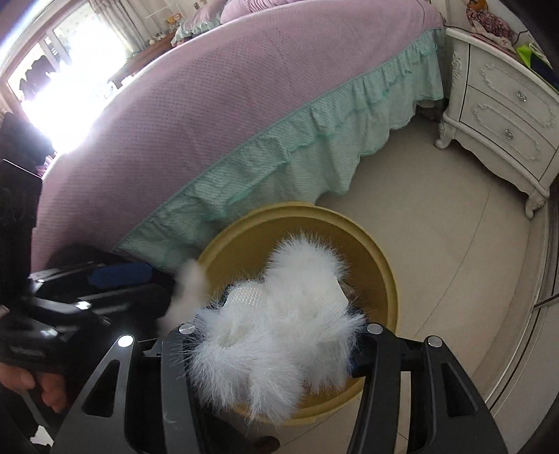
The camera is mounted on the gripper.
* **deeper object, the surface at [327, 111] vs the surface at [197, 351]:** The surface at [327, 111].
* **the surface at [233, 397] depth:** 2.1 inches.
* **the surface at [375, 226] or the surface at [387, 87] farther away:** The surface at [375, 226].
* **the surface at [291, 206] distance from lens:** 12.3 inches.
* **the surface at [325, 335] depth value:** 2.9 inches.
* **dist the surface at [327, 111] to the surface at [375, 226]:** 13.5 inches.
